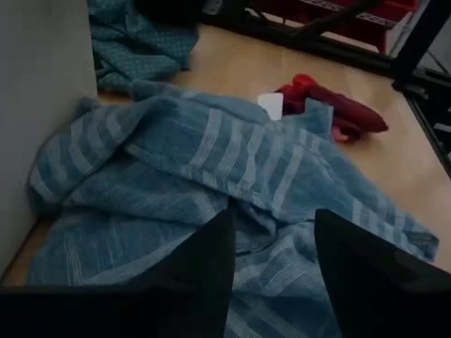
The TCP must translate sideways to align with the blue-striped garment @ (227, 169), by 0.9 in left.
The axial distance from the jaws to the blue-striped garment @ (227, 169) is 2.5 in.
